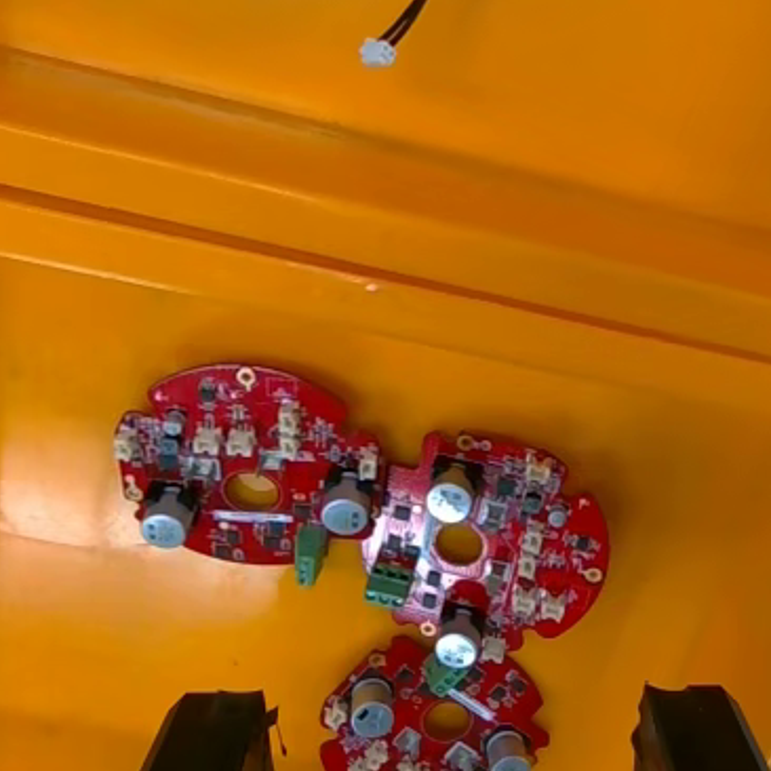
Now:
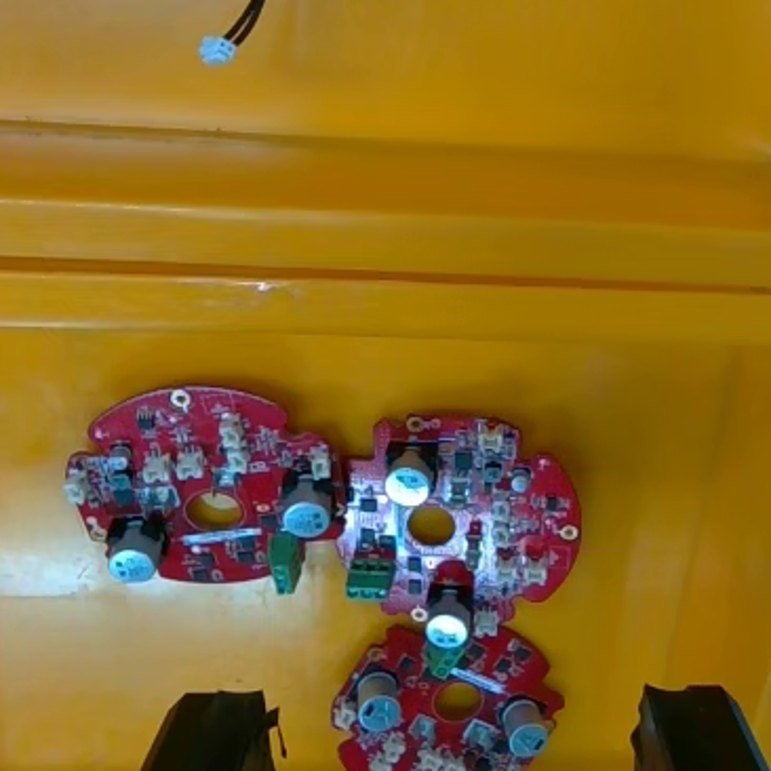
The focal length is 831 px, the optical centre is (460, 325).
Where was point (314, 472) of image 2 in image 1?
[361, 472]
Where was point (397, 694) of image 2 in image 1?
[391, 703]
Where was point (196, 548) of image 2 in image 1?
[224, 525]
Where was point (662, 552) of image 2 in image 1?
[675, 610]
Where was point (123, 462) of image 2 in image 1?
[176, 428]
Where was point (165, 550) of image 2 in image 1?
[195, 521]
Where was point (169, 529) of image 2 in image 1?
[203, 501]
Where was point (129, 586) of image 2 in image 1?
[152, 550]
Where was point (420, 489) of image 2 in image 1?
[461, 507]
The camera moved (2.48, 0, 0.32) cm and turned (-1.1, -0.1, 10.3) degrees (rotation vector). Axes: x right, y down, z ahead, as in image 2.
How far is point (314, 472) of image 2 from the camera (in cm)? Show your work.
In image 1: (361, 472)
Lens distortion: small
With the camera's turn undone = (361, 472) rotated by (1.1, 0.1, -10.3) degrees = (389, 471)
Parallax in x = 389 - 314 = 75 px
Pixels from centre = 389 - 460 = -71 px
Depth = (focal length * move right - pixels from centre * move ahead) / parallax = (831 * 2.48 - (-71) * 0.32) / 75 = (2060.88 - (-22.72)) / 75 = 2083.6 / 75 = 27.8 cm
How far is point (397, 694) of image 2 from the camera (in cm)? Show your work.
In image 1: (391, 703)
Lens distortion: small
With the camera's turn undone = (391, 703) rotated by (1.1, 0.1, -10.3) degrees = (460, 690)
Parallax in x = 460 - 397 = 63 px
Pixels from centre = 460 - 460 = 0 px
Depth = (focal length * move right - pixels from centre * move ahead) / parallax = (831 * 2.48 - 0 * 0.32) / 63 = (2060.88 - 0) / 63 = 2060.88 / 63 = 32.7 cm
